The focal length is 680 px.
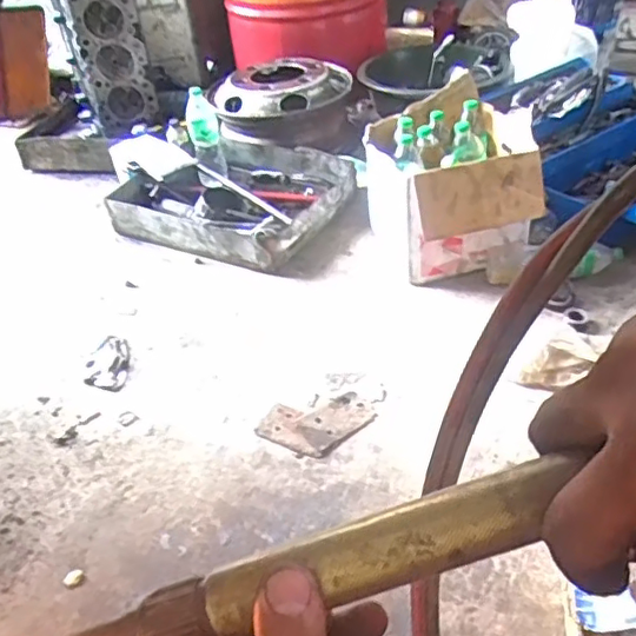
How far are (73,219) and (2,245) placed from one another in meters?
0.180

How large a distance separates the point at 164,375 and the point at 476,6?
1385mm

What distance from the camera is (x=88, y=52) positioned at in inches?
73.26

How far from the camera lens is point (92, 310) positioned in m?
1.409

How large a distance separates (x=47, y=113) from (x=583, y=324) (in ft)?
5.514

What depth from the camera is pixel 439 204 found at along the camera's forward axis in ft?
3.988

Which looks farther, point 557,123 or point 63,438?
point 557,123

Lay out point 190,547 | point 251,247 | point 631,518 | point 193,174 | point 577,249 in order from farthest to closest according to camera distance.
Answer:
point 193,174
point 251,247
point 190,547
point 577,249
point 631,518

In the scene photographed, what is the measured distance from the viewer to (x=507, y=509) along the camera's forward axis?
0.239m

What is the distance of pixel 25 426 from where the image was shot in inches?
47.25

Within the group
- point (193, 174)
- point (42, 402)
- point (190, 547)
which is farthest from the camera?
point (193, 174)

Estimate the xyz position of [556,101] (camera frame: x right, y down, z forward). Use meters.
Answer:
(0.527, -0.477, 1.491)

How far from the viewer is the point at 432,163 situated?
1.335 m

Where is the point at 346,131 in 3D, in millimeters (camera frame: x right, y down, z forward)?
(74, -481, 1741)

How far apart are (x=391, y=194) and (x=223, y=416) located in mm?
543

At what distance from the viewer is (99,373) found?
4.188ft

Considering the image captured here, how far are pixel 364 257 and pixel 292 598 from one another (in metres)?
1.224

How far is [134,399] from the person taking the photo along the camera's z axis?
121.1 cm

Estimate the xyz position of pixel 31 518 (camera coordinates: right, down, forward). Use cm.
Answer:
(-44.3, 31.0, 104.2)

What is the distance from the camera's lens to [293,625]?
0.234 metres

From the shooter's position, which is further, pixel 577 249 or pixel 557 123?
pixel 557 123

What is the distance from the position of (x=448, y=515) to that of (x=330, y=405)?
0.903 meters

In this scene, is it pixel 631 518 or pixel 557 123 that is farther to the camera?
pixel 557 123
